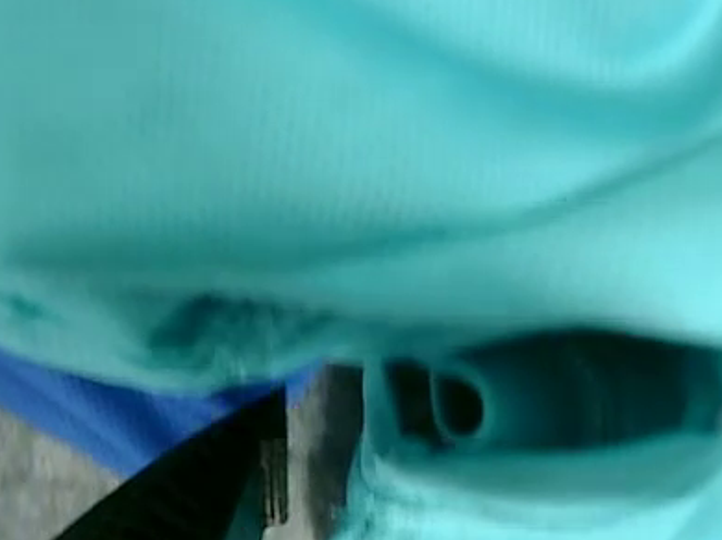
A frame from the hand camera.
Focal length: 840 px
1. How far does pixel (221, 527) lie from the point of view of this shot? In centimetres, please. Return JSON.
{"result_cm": 10.0}
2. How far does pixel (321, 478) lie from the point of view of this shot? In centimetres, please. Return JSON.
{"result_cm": 14.8}
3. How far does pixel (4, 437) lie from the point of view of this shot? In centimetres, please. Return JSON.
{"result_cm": 14.5}
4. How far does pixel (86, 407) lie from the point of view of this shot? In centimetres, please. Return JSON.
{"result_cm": 13.5}
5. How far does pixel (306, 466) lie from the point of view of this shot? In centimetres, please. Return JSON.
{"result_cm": 14.8}
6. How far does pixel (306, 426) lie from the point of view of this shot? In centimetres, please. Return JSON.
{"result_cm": 14.7}
